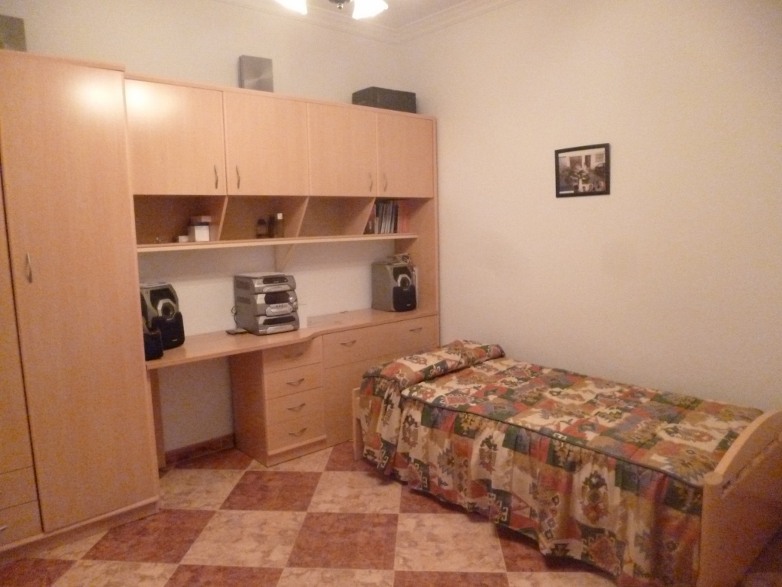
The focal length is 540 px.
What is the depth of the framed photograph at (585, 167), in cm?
296.6
